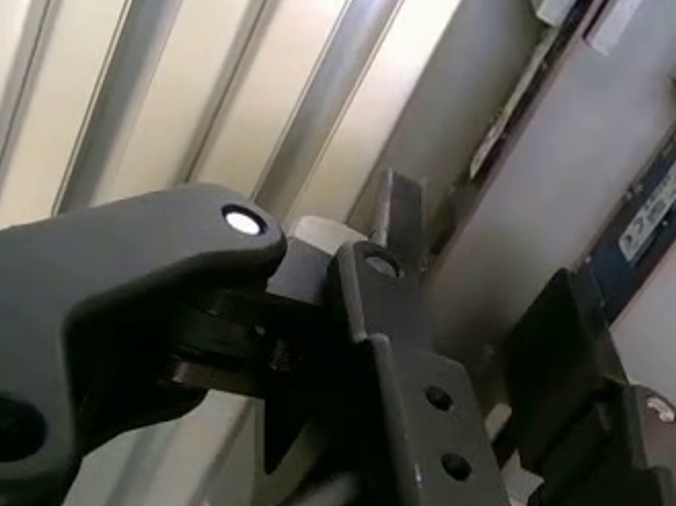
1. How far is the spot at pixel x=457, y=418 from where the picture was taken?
Its depth is about 9 centimeters.
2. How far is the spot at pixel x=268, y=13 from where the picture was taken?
Its depth is about 17 centimeters.
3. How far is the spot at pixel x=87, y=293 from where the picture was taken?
Its depth is about 8 centimeters.
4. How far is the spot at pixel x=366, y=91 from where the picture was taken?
Its depth is about 18 centimeters.
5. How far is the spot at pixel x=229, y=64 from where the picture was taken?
Its depth is about 18 centimeters.
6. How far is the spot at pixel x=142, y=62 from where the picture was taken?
Its depth is about 18 centimeters.
